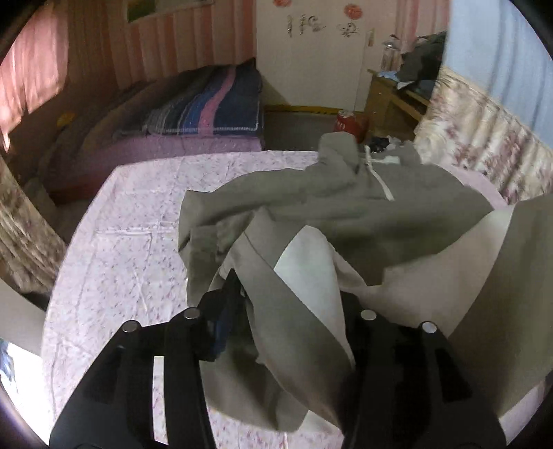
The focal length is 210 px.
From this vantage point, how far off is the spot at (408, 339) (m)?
roughly 0.062 m

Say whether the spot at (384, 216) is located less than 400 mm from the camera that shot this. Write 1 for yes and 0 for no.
1

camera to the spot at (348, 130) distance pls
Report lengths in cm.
roughly 176.7 cm

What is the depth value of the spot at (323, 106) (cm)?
roughly 227.8 cm

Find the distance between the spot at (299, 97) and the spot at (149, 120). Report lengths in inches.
roughly 70.1 in

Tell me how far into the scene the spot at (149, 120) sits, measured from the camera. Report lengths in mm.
roughly 998 mm

